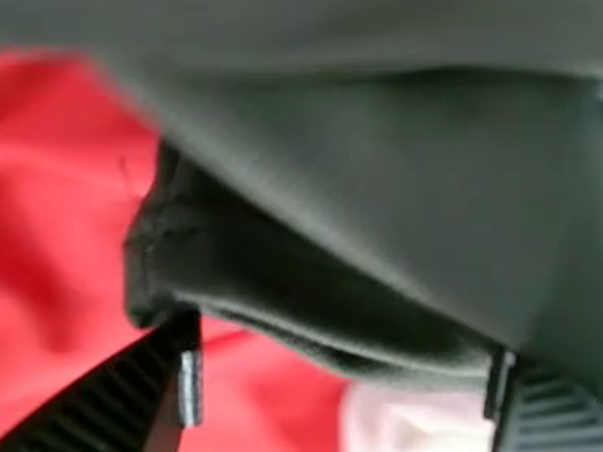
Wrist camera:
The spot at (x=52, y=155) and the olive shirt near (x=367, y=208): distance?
about 0.065 metres
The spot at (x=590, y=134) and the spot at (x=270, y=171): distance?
about 0.050 metres
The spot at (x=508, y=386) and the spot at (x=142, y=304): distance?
about 0.065 metres
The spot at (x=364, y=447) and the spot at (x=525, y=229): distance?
about 0.088 metres
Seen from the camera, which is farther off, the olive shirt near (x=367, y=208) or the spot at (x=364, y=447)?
the spot at (x=364, y=447)
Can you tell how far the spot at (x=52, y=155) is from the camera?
about 0.142 metres
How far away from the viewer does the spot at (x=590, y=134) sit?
about 0.119 metres
